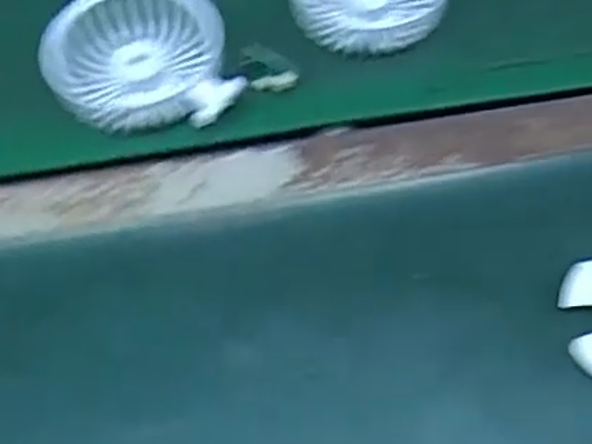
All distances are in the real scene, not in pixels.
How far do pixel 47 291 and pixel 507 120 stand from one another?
0.262m

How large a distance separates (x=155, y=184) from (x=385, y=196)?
0.122 metres

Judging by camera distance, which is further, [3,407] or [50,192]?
[50,192]

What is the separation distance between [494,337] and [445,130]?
0.125 m

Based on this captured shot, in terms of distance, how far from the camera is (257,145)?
0.459 m

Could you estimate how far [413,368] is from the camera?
0.388 meters

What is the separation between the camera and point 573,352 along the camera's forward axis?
0.389 meters

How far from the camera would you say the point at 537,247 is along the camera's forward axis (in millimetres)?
408

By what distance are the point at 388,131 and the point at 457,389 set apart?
150mm

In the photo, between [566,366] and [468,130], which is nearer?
[566,366]

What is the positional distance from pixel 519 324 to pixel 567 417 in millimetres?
46

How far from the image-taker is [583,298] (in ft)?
1.289

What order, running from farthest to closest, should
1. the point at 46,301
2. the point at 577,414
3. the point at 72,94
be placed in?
the point at 72,94
the point at 46,301
the point at 577,414

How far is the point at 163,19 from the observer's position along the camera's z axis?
499 mm

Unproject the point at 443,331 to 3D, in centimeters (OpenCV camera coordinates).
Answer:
(7.0, 5.2, 39.4)

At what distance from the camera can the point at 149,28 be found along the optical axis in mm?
502

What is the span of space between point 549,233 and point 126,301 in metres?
0.211

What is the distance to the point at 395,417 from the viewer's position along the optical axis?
380 mm

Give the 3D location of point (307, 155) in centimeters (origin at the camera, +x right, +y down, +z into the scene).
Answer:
(0.6, -3.6, 45.1)

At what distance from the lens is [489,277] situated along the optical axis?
40.3cm

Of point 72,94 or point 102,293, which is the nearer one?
point 102,293

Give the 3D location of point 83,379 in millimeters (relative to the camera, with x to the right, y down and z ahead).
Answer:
(-97, 72, 398)

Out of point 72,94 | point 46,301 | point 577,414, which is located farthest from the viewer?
point 72,94
